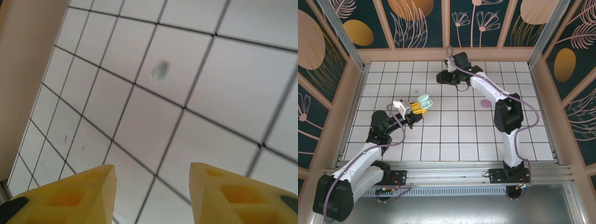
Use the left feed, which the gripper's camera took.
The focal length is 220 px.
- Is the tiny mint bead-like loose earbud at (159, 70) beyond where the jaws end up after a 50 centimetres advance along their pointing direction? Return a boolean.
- false
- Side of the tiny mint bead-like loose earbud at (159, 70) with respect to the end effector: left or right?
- Relative to my fingers, the tiny mint bead-like loose earbud at (159, 70) is on my right.
